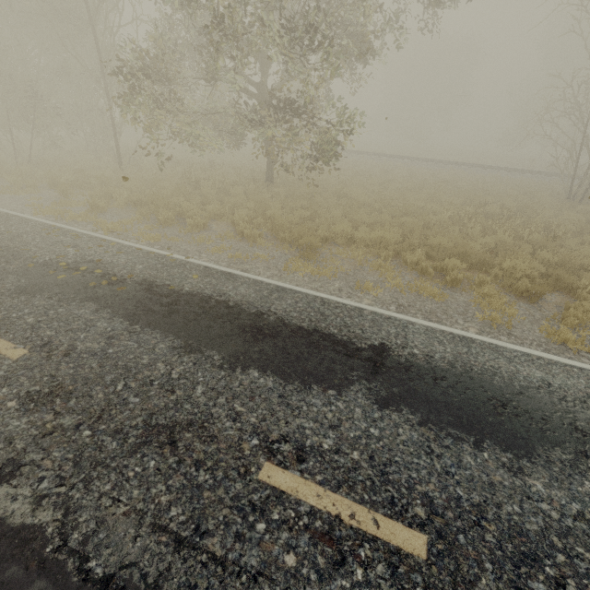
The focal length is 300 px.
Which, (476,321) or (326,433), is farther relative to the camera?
(476,321)

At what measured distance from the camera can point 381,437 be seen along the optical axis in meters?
3.22

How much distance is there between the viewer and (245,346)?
14.2 ft

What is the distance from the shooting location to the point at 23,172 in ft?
38.3

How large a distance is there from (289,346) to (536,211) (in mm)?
15950

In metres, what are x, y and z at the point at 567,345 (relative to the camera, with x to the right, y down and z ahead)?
(4.92, 0.91, 5.33)

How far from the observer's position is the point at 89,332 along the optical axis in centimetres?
431

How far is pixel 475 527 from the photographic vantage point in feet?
8.36

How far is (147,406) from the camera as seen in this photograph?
332 cm

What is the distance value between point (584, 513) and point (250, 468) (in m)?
3.12

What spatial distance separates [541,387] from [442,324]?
178 centimetres

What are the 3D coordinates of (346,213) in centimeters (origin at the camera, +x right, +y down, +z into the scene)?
(204, -325, 1176)

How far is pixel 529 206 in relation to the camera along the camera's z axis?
13.6 m

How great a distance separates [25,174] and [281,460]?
54.1 ft

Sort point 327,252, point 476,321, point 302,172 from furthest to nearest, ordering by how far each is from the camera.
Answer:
1. point 302,172
2. point 327,252
3. point 476,321

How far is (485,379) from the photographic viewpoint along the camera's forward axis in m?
4.18

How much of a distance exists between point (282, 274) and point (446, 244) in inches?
190

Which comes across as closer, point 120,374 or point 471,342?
point 120,374

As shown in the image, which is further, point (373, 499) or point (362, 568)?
point (373, 499)

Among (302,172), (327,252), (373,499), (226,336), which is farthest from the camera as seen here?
(302,172)

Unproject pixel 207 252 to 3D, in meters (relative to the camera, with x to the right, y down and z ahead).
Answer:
(-2.28, -1.12, 7.72)

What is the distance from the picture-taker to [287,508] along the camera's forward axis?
256 cm

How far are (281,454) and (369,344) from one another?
7.49 ft
